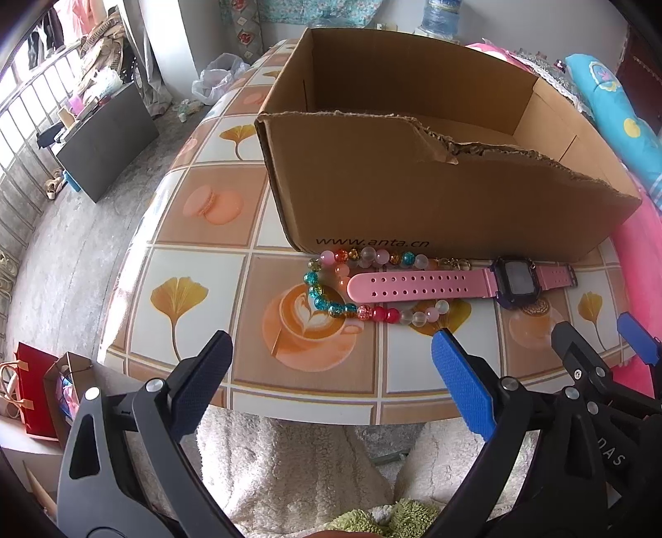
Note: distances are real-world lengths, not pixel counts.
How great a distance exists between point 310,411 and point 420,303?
11.2 cm

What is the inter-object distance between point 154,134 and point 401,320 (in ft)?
5.307

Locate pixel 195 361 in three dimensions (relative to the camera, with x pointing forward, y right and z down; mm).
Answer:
(82, -53, 38)

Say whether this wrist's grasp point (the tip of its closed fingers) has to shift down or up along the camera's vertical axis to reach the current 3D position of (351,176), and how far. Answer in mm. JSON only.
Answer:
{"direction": "up", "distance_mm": 83}

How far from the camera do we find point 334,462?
0.191 metres

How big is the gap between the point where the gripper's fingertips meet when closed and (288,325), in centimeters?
5.6

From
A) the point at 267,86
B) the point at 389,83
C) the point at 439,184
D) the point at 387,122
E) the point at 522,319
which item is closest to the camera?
the point at 387,122

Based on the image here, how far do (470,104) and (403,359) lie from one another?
34.3cm

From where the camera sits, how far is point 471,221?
0.544 ft

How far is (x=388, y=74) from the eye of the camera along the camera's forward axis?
25.1cm

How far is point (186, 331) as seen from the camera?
6.63 inches

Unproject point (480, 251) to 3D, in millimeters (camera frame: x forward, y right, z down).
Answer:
(196, 130, -10)

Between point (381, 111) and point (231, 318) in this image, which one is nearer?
point (231, 318)

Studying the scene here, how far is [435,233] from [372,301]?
0.070 m

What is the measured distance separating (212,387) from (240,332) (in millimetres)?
87

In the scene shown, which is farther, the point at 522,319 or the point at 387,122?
the point at 522,319

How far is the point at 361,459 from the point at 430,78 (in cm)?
45.9

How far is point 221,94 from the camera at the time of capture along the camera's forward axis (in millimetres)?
1152

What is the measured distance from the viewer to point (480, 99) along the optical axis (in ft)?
0.842

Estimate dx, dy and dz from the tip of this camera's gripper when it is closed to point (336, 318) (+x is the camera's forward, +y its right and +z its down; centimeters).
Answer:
(4.8, 0.3, 0.5)

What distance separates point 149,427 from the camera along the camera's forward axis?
0.149ft

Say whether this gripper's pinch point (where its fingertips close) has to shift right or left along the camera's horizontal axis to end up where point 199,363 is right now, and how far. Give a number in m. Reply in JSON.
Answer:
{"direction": "left", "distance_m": 0.050}

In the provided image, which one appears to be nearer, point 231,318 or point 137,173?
point 231,318

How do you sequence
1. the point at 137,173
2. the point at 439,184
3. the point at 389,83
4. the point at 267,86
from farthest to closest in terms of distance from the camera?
the point at 137,173 > the point at 267,86 > the point at 389,83 > the point at 439,184

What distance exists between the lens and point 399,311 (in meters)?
0.181

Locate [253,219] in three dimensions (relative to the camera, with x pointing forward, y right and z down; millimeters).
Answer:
(216, -71, -39)

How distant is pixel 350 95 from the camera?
28.2 centimetres
